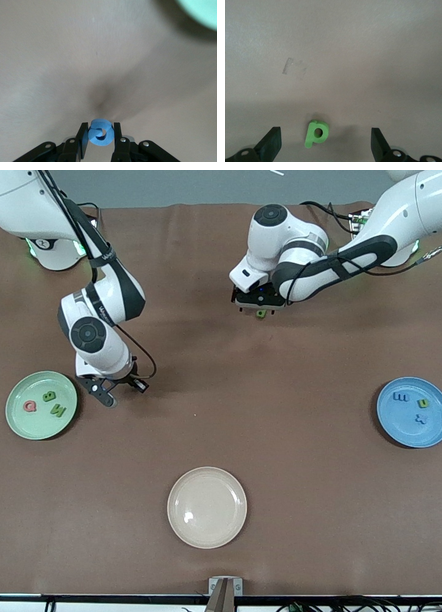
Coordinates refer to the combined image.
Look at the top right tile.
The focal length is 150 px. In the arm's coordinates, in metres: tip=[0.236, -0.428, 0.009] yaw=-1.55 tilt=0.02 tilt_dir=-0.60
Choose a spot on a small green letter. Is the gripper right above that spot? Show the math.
Small green letter: at (315, 133)
Where the gripper would land: (326, 133)
Gap right in the image ~ -0.013 m
Gap up in the image ~ -0.003 m
Image right, in the arm's axes = (cos(yaw), sin(yaw)) = (cos(-1.55), sin(-1.55)) = (0.021, -1.000)
Image up, in the arm's axes = (-sin(yaw), cos(yaw)) = (1.000, 0.021)
Move = gap right * image right + gap up * image up = -0.013 * (0.021, -1.000) + (-0.003) * (1.000, 0.021) = (-0.003, 0.013) m
Goal = tip + move = (0.236, -0.428) + (-0.003, 0.013) = (0.233, -0.415) m
Distance to move = sqrt((-0.003)**2 + 0.013**2) = 0.013 m
Lined up (within 0.02 m)? 0.013 < 0.02, so yes
